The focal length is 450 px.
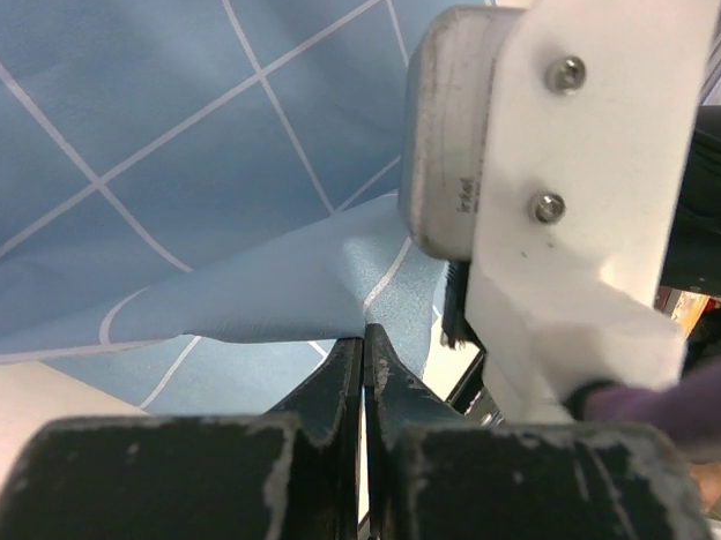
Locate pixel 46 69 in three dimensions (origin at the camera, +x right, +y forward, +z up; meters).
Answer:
(-0.107, 0.154, 0.068)

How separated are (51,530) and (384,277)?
13.3 centimetres

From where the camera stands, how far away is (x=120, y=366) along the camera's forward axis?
0.206 meters

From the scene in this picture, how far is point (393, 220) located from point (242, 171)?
0.085 m

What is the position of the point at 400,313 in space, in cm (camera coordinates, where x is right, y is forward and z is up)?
(1.4, 16.2, -1.6)

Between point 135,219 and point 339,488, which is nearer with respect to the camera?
point 339,488

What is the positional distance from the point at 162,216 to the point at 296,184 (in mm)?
68

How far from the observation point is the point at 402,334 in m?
0.163

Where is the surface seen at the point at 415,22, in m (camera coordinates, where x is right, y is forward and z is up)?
(0.030, 0.244, 0.135)

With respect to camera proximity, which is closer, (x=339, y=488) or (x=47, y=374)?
(x=339, y=488)

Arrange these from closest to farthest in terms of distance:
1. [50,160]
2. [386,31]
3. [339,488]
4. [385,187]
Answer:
[339,488], [50,160], [386,31], [385,187]

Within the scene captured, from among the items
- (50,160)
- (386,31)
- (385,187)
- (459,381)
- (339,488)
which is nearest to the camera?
(339,488)

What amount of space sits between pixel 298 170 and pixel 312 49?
2.25 inches

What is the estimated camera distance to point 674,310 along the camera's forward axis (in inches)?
27.02

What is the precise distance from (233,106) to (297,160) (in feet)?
0.136

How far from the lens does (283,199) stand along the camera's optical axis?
23.0cm

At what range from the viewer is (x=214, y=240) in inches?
8.45

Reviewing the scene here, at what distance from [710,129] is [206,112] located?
17.9 centimetres

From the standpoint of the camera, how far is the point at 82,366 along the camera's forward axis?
0.195 m

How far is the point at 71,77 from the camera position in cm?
15.9

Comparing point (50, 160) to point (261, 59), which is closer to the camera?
point (50, 160)

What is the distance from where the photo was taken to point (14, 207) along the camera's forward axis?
162 mm

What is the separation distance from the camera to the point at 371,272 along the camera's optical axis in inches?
6.16
